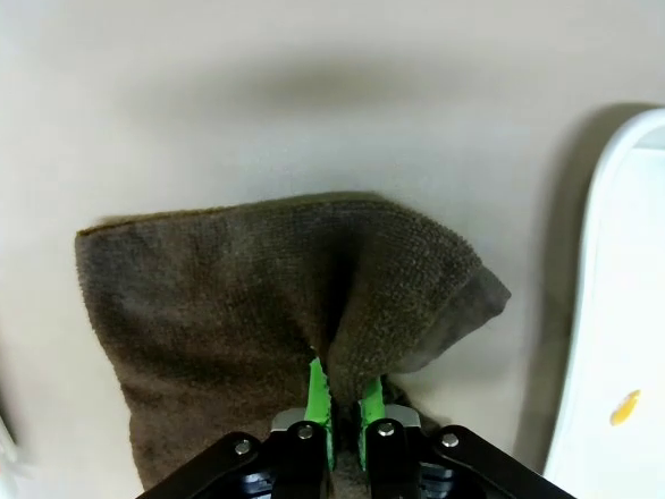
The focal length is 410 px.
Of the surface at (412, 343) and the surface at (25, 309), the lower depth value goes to the surface at (412, 343).
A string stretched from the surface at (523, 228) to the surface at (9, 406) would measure 270 millimetres.
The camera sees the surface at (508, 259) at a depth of 152 millimetres.
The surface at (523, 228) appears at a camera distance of 149 millimetres.
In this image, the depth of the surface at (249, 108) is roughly 137 millimetres.
